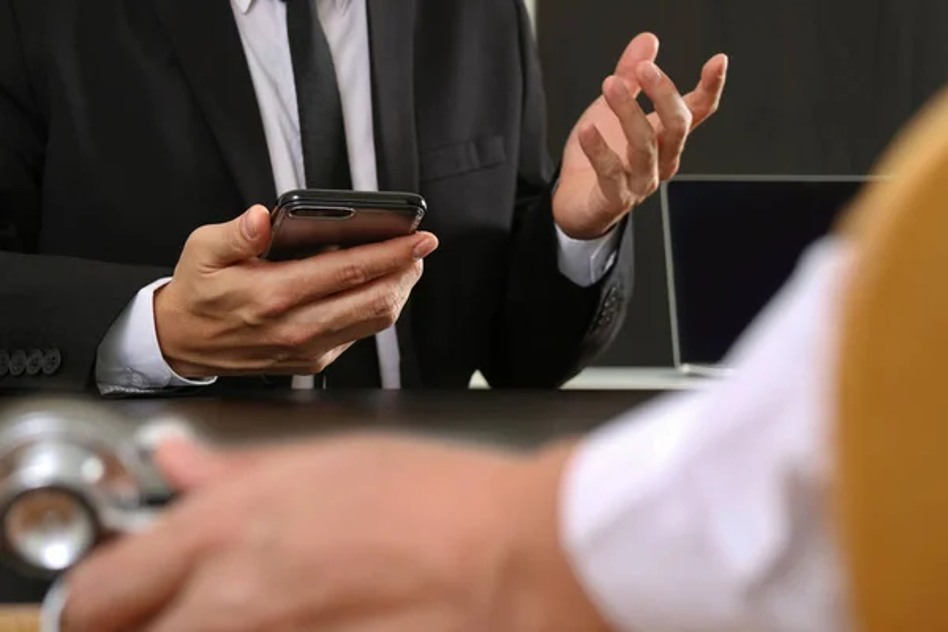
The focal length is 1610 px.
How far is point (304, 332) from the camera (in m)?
1.039
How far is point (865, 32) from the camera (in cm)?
186.4
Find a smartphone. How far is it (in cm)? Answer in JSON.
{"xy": [338, 220], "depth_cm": 98.4}
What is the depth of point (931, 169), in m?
0.532
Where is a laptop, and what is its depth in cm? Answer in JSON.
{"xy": [737, 252], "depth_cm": 157.4}
